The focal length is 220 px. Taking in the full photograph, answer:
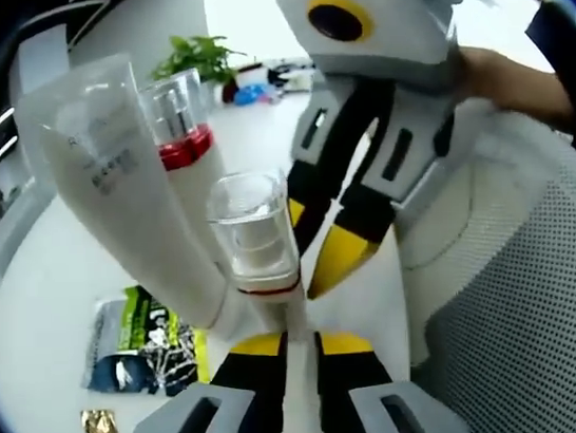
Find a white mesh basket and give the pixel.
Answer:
(524, 324)

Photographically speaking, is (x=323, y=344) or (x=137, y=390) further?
(x=137, y=390)

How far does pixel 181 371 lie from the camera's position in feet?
0.41

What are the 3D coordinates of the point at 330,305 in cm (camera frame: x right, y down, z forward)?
(3.3, 6.9, 16.2)

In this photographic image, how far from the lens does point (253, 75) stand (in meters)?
0.72

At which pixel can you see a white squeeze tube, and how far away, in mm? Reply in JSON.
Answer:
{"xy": [118, 176], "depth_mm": 65}

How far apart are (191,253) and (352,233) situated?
79 millimetres

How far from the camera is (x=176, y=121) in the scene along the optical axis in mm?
100

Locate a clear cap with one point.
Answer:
(253, 229)

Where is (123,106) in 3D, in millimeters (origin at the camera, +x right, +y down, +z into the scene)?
(-67, -47, 66)

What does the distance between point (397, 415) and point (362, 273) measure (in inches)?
5.67

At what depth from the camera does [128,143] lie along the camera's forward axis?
70mm

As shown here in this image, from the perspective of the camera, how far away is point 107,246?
0.07 metres

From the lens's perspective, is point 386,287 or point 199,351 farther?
point 386,287

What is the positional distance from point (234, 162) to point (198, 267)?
0.29m

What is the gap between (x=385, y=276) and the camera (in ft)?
0.57

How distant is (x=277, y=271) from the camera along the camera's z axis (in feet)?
0.27

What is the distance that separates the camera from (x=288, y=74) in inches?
35.26

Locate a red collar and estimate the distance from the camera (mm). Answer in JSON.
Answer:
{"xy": [181, 151], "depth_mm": 103}

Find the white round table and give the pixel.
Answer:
(60, 303)

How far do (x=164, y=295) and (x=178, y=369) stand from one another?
8.7cm

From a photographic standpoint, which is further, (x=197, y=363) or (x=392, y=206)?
(x=197, y=363)
